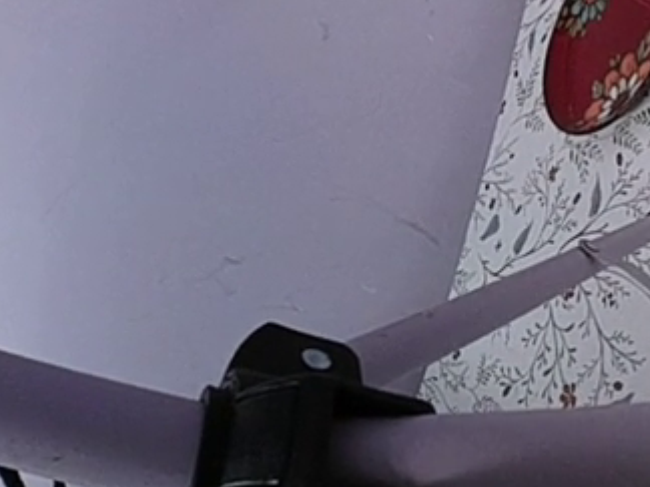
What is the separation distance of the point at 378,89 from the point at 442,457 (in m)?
0.622

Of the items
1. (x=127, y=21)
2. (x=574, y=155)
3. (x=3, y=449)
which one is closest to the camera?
(x=3, y=449)

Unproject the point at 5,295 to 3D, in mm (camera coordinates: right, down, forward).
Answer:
(-314, 50, 620)

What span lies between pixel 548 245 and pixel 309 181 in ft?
0.863

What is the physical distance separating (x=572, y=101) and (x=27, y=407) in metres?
0.474

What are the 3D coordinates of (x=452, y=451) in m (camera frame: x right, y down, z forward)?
(0.017, 0.027, 0.086)

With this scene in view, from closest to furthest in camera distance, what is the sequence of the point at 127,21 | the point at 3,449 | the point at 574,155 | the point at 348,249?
1. the point at 3,449
2. the point at 574,155
3. the point at 127,21
4. the point at 348,249

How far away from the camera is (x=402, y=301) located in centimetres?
70.6

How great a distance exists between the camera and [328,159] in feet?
2.216

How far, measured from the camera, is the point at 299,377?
94 millimetres

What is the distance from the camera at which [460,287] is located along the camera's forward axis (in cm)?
62.2

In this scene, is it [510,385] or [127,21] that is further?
[127,21]

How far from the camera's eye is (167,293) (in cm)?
65.5

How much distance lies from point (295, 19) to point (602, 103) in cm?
32.7

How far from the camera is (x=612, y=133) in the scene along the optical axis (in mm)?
446

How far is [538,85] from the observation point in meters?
0.574

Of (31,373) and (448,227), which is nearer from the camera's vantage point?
(31,373)

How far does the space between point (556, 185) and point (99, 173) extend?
16.29 inches

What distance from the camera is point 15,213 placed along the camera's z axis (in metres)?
0.615

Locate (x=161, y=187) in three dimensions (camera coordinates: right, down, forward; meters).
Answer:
(-0.157, -0.054, 0.643)

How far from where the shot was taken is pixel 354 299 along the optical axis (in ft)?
2.282

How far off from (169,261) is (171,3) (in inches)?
9.99

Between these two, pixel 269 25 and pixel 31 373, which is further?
pixel 269 25
